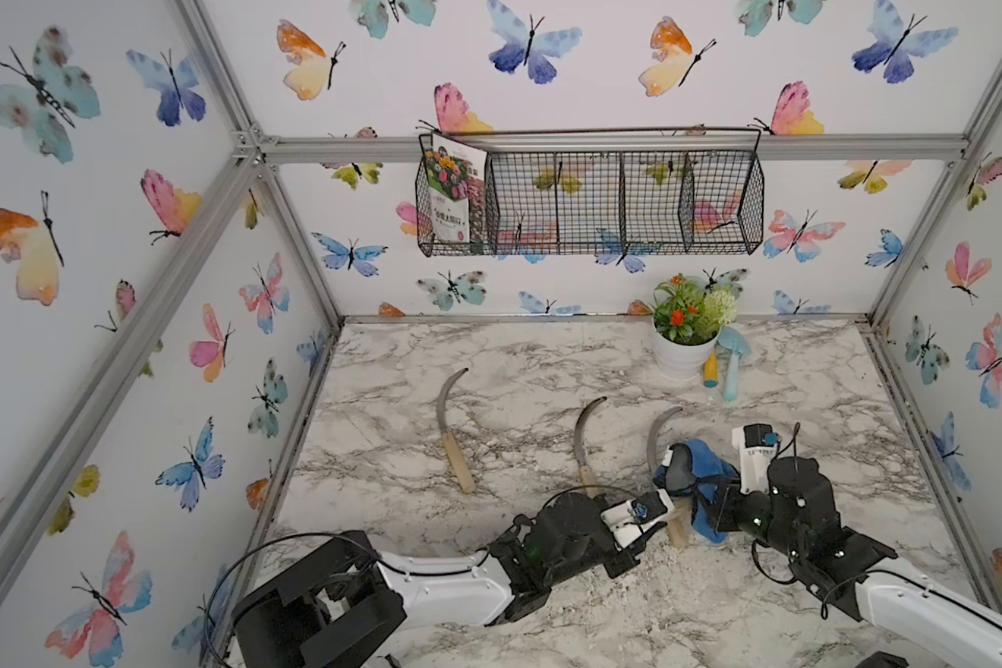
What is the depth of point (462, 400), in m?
1.099
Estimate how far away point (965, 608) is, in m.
0.517
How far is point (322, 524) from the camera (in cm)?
94.0
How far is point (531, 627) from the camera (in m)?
0.838
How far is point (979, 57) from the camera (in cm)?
86.0
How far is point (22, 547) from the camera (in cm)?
52.2
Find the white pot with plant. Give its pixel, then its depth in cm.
(688, 322), 102.7 cm
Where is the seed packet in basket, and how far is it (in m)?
(452, 168), 0.894 m
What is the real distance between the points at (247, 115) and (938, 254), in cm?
122.8
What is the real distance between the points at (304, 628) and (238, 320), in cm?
67.3
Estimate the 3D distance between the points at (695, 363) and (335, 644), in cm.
81.9
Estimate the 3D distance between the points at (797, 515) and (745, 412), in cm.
44.4
